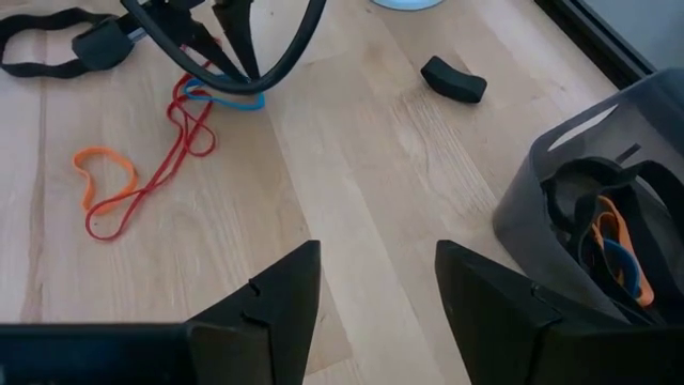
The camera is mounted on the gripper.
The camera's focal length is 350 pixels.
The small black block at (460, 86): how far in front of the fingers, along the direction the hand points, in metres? 0.207 metres.
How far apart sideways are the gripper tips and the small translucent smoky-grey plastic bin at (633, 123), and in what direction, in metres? 0.193 metres to the right.
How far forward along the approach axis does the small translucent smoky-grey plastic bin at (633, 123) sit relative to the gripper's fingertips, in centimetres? 14.8 centimetres.
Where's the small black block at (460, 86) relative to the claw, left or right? Right.
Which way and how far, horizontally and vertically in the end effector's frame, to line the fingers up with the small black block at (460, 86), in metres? 0.087 metres to the right and 0.039 metres up.
